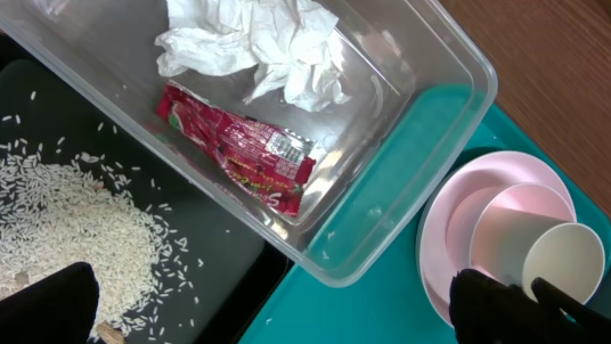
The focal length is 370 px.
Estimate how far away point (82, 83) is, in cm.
20.1
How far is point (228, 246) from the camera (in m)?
0.319
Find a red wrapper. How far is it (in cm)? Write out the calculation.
Location: (258, 152)
Edges: (157, 108), (306, 183)
Span in pixels = √((306 − 157)² + (183 − 108)²) = 167 px
Actual span ≈ 13.2 cm
Depth = focal length × actual span / span in pixels = 370 × 13.2 / 167 = 29.2 cm
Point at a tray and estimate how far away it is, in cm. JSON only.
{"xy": [372, 318], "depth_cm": 35.5}
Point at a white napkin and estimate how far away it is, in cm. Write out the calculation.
Location: (245, 25)
Edges: (170, 29), (333, 29)
Span in pixels = 333 − 170 = 163 px
Actual span ≈ 11.9 cm
Depth = focal length × actual span / span in pixels = 370 × 11.9 / 163 = 27.0 cm
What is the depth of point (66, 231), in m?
0.289
